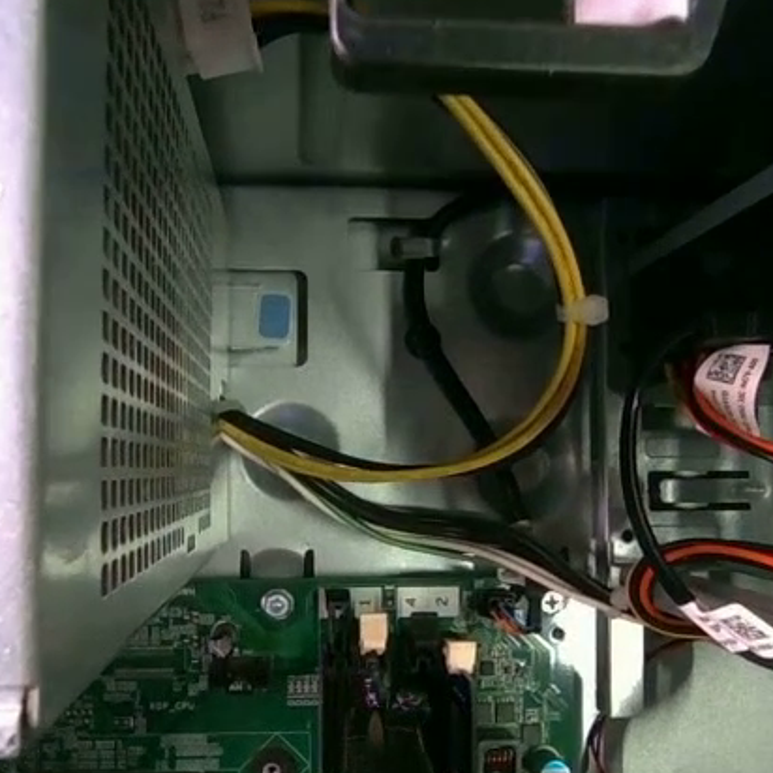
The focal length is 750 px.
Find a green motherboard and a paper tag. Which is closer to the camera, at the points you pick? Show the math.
Green motherboard: at (209, 700), depth ≈ 19.2 cm
Paper tag: at (728, 376), depth ≈ 14.3 cm
Compare the depths: 14.3 < 19.2
Closer: paper tag
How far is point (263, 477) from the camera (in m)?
0.206
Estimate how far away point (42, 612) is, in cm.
5.4
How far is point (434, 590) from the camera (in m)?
0.197
